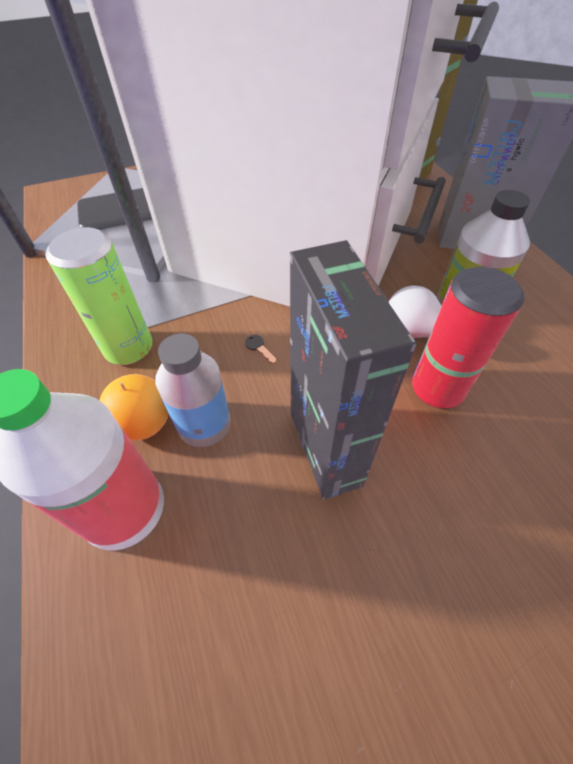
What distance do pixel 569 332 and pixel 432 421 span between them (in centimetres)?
21.0

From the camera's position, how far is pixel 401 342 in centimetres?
20.0

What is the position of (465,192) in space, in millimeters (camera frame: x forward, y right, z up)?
(485, 213, 225)

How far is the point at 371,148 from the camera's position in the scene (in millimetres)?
314

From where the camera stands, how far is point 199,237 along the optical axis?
45.7 centimetres

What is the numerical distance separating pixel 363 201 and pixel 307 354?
0.168 meters

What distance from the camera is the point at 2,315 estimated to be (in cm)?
134.5

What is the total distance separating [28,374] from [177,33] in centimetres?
27.9

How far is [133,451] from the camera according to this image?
28.4 centimetres

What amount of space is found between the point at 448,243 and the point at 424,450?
311 millimetres

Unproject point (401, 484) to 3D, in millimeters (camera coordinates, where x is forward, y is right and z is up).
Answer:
(354, 100, -89)

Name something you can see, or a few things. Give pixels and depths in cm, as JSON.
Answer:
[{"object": "box", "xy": [509, 148], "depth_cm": 43.9}]

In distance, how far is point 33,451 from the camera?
21.9 cm

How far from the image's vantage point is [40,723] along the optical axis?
263 mm

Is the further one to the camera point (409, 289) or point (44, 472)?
point (409, 289)

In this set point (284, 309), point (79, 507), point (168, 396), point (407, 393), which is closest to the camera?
point (79, 507)

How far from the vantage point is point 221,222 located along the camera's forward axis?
0.428 m

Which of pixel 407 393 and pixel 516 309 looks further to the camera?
pixel 407 393
